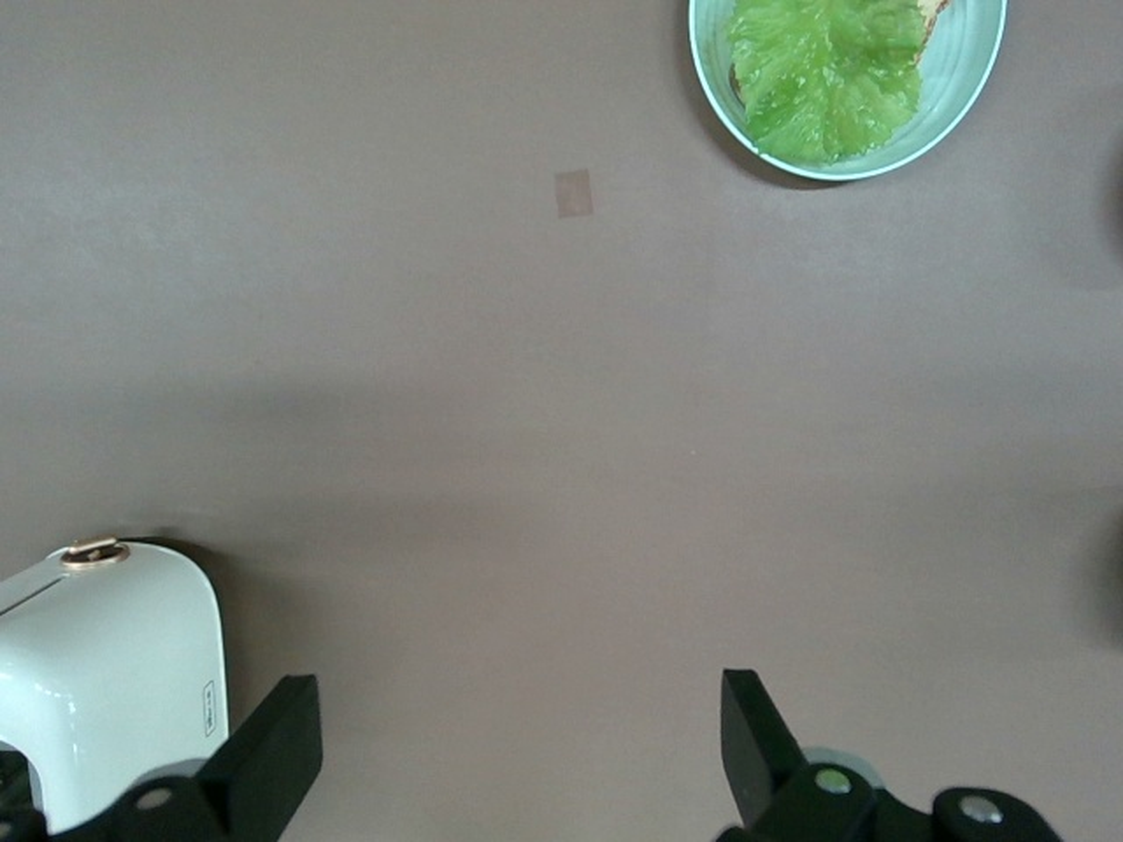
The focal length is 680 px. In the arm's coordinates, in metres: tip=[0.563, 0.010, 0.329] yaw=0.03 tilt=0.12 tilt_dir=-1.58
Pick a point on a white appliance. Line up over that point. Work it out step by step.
White appliance: pixel (111, 630)
Spot straight below the gripper: (554, 418)
Offset right in the image ≈ -0.271 m
Offset up in the image ≈ -0.107 m
Image right, in the arm's axes = (cos(yaw), sin(yaw)) = (cos(0.03), sin(0.03)) = (1.000, 0.030)
Image up, in the arm's axes = (-sin(yaw), cos(yaw)) = (-0.030, 1.000)
Move = offset right × image right + offset up × image up = -0.271 × (1.000, 0.030) + (-0.107) × (-0.030, 1.000) = (-0.268, -0.115) m
Target = tip + move = (0.563, 0.010) + (-0.268, -0.115) = (0.295, -0.105) m
Length of the move = √((-0.268)² + (-0.115)²) = 0.292 m
Already lined up (within 0.02 m)? 0.292 ≥ 0.02, so no
